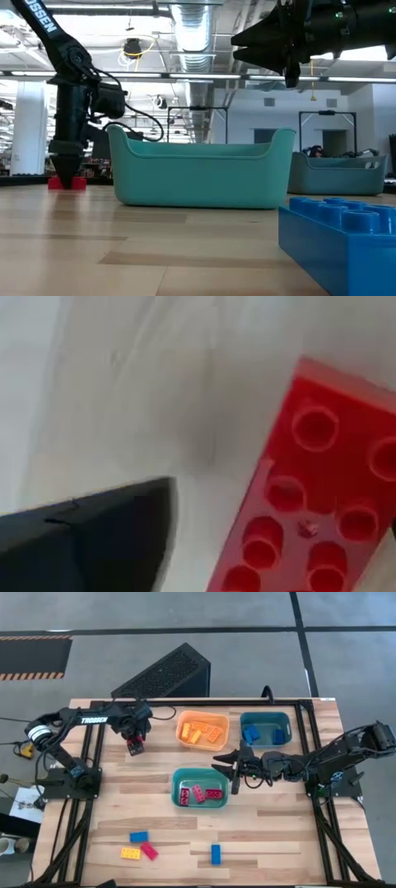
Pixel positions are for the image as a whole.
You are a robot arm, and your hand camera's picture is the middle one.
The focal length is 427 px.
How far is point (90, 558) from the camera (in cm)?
6.8
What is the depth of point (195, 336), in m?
0.102
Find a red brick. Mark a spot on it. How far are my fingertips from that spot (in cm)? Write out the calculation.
Where the fingertips would meet: pixel (283, 495), depth: about 11.0 cm
Red brick: pixel (325, 511), depth: about 9.1 cm
Ahead = object depth - fingertip depth = 9.1 - 11.0 = -1.9 cm
Right of the fingertips: about 0.7 cm
Down from the fingertips: about 0.0 cm
Total distance = sqrt(ahead^2 + right^2 + down^2) = sqrt((-1.9)^2 + 0.7^2 + 0.0^2) = 2.0 cm
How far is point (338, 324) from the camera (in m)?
0.095
